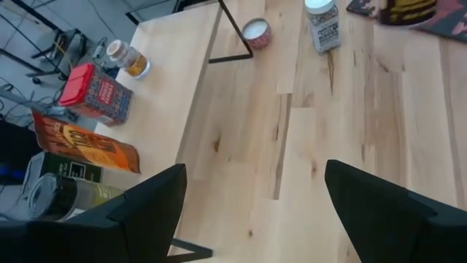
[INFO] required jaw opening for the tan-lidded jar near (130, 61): 1.5 in
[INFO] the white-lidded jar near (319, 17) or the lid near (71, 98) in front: the lid
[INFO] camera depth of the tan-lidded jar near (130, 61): 15.0 in
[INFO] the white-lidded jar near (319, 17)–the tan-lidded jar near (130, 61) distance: 12.3 in
